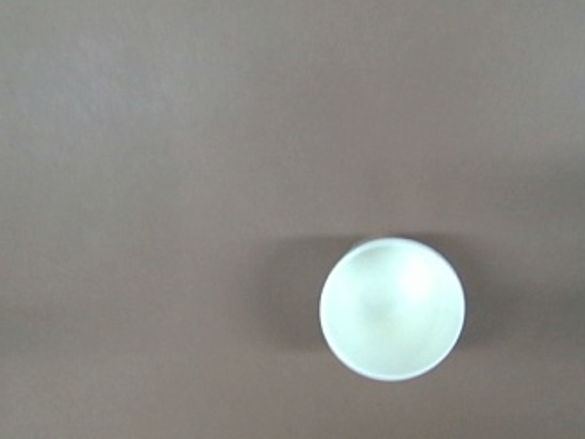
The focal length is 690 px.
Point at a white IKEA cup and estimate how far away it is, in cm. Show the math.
Location: (389, 295)
Opposite edges: (320, 309), (464, 309)
Apparent span = 464 - 320 = 144 px
Actual span ≈ 7.6 cm
Distance = focal length * actual span / apparent span = 690 * 7.6 / 144 = 36.4 cm
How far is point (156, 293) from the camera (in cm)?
46.5
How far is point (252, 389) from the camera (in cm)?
47.1
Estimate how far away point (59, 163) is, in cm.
45.5
